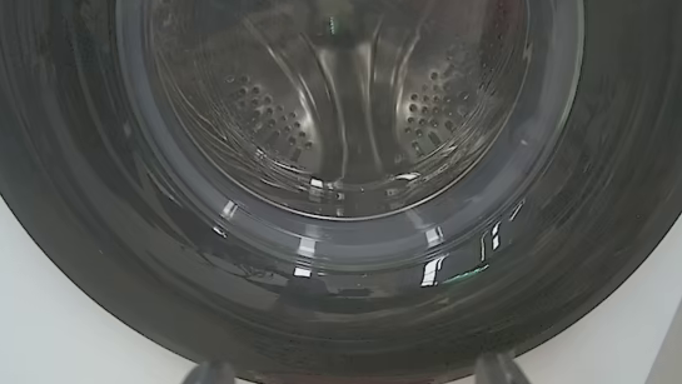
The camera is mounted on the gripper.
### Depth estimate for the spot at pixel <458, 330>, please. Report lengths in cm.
49.3

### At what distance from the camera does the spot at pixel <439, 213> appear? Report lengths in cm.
51.5

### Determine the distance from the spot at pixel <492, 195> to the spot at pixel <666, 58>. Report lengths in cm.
15.6

